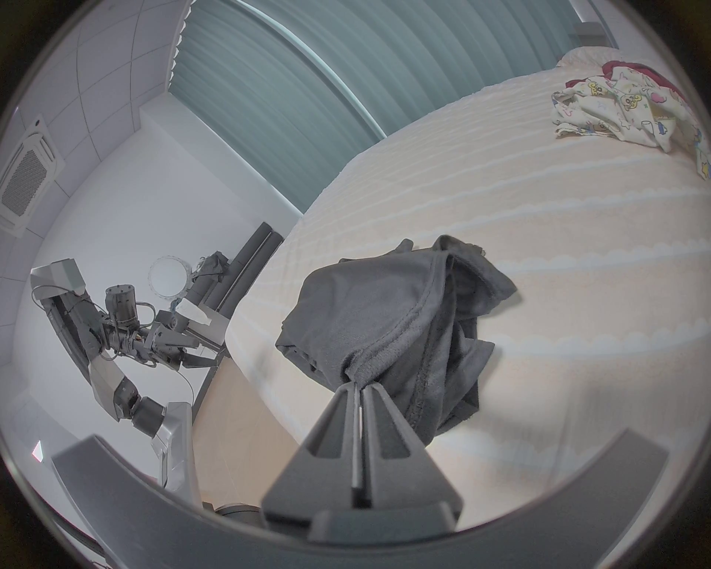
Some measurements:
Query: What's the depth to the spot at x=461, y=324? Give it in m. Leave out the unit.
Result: 0.145
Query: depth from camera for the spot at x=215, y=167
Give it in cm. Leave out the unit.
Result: 173.0
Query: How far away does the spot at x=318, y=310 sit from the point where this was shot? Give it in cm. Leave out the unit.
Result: 24.3
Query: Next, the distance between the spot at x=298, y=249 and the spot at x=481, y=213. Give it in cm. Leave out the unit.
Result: 58.1
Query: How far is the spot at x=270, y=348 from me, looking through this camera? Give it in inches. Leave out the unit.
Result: 14.4
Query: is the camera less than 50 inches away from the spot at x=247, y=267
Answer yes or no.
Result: No
